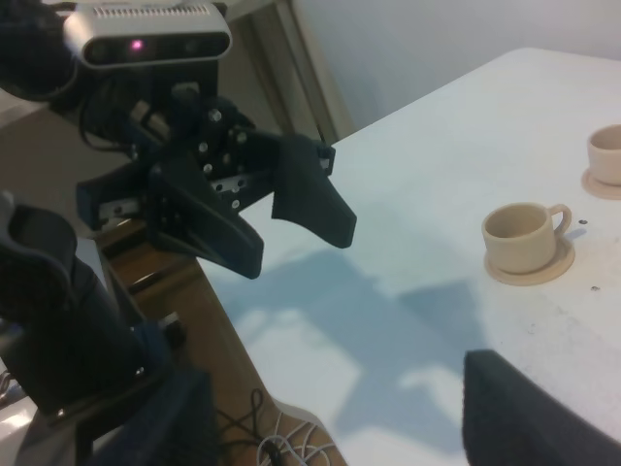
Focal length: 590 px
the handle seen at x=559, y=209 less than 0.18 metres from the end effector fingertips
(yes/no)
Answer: No
